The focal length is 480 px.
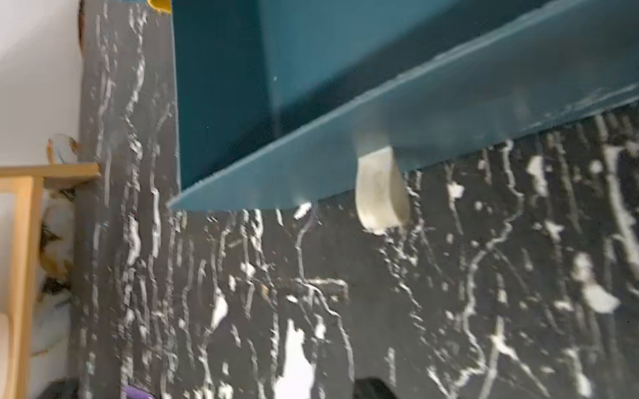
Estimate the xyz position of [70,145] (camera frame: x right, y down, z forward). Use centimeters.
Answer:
(-38.4, -7.5, 68.1)

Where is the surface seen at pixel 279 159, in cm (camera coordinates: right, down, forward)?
(-1.4, -1.2, 15.5)

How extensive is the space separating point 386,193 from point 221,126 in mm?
110

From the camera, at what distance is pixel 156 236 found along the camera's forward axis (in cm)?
38.7

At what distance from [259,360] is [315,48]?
15.6 cm

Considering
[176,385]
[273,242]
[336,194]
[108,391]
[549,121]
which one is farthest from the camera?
[108,391]

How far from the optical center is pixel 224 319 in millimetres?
299

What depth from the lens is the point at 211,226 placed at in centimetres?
31.6

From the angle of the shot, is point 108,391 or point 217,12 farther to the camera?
point 108,391

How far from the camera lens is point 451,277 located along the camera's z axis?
0.605 feet

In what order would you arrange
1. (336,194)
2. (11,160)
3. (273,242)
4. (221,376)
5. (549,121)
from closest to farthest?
(549,121)
(336,194)
(273,242)
(221,376)
(11,160)

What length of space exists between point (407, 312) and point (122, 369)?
335 mm

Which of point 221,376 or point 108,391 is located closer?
point 221,376

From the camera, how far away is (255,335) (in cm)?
27.2

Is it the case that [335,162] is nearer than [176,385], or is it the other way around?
[335,162]

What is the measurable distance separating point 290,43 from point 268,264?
0.362 feet

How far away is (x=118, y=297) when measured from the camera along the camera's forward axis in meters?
0.449

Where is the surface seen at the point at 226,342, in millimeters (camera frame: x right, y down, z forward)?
(-58, 79, 297)

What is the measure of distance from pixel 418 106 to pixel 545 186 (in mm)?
60

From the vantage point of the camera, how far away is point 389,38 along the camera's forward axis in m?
0.200

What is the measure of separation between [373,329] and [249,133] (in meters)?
0.102

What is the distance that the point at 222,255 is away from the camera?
0.998 feet

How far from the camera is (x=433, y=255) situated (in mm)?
190
